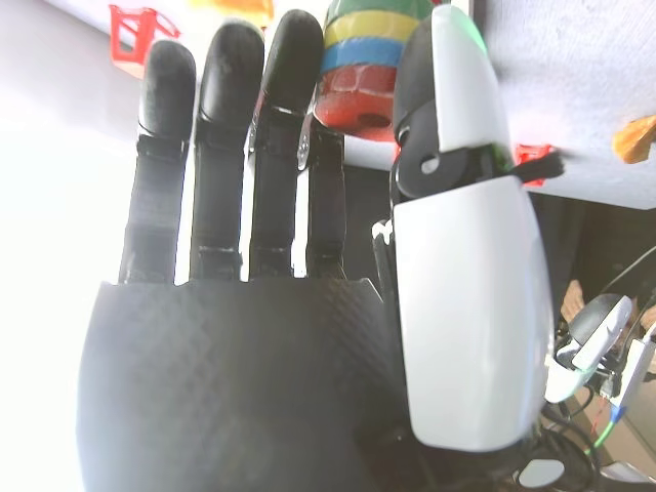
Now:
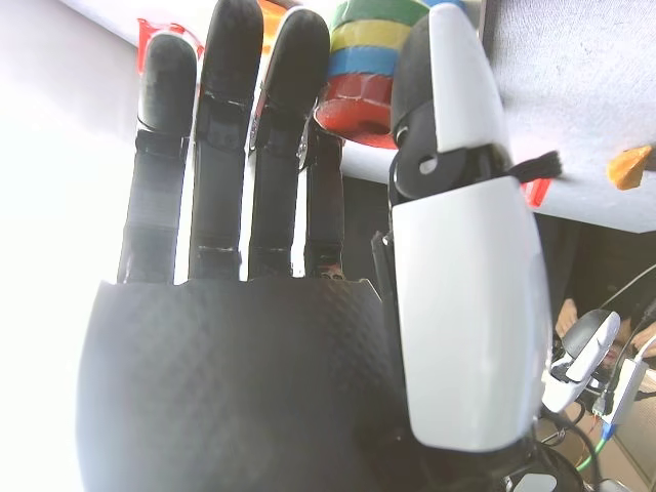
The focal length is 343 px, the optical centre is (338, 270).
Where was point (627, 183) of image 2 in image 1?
[635, 157]
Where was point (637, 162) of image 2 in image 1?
[645, 133]
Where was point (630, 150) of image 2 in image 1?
[638, 120]
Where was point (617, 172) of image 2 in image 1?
[624, 145]
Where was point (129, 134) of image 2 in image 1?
[111, 128]
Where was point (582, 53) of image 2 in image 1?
[584, 12]
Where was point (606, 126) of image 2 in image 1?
[611, 95]
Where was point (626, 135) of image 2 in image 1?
[633, 104]
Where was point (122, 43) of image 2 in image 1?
[96, 32]
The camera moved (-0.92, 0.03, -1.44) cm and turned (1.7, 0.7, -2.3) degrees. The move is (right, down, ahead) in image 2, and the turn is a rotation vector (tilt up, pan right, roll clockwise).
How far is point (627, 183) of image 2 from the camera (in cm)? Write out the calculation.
In image 1: (635, 157)
Lens distortion: too large to triangulate
Depth ≈ 35.0 cm
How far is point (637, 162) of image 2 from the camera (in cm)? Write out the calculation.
In image 1: (645, 133)
Lens distortion: too large to triangulate
Depth ≈ 31.3 cm
